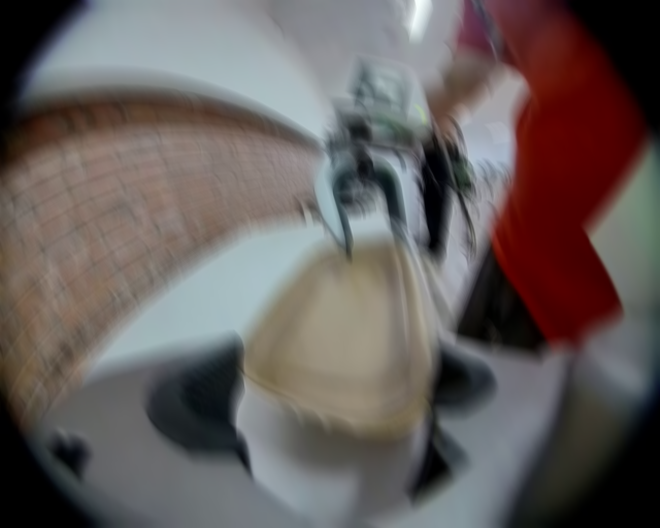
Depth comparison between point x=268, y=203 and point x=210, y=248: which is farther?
Point x=268, y=203 is further away.

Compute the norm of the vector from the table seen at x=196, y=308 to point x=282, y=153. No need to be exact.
Roughly 144 centimetres in a straight line.

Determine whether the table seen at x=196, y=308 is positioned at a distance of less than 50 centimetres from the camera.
yes

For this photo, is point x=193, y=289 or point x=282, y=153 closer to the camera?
Point x=193, y=289 is nearer the lens.

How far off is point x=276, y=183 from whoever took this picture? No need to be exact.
It's 112 centimetres away.

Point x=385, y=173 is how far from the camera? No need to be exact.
Looks like 15 centimetres.

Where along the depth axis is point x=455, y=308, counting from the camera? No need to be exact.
98 centimetres.

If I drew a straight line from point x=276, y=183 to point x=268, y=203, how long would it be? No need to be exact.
Straight line: 23 centimetres.

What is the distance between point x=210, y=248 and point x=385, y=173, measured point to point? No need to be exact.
Estimated: 74 centimetres.

